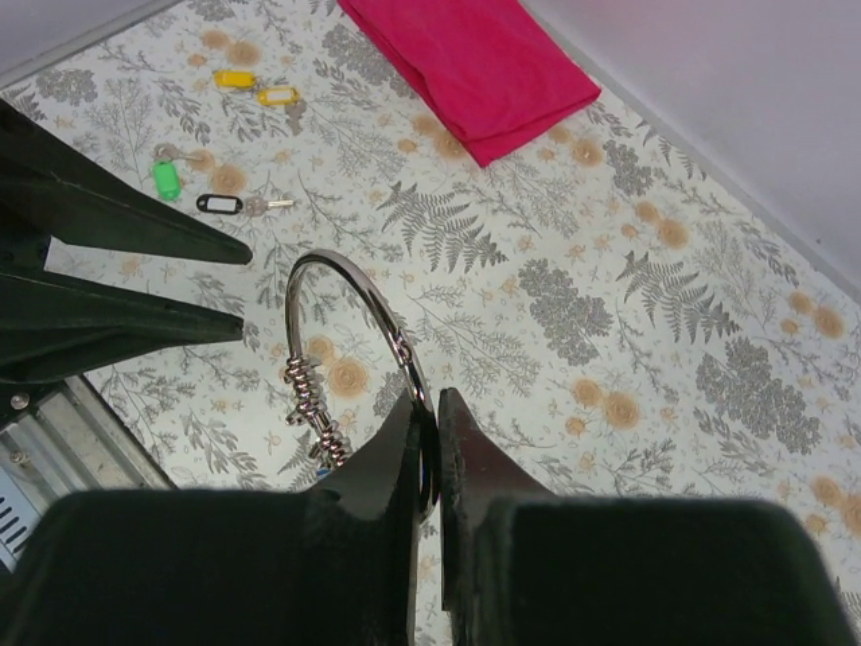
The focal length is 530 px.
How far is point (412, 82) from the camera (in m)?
0.65
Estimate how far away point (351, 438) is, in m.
0.51
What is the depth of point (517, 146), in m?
0.64
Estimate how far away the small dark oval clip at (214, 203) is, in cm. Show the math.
Real size ≈ 4.9 cm
Opposite edges: (196, 202), (242, 206)
Size in pixels = √((242 − 196)² + (206 − 202)²) = 46 px
Depth = focal length × real size ÷ size in pixels = 530 × 4.9 ÷ 46 = 56.5 cm
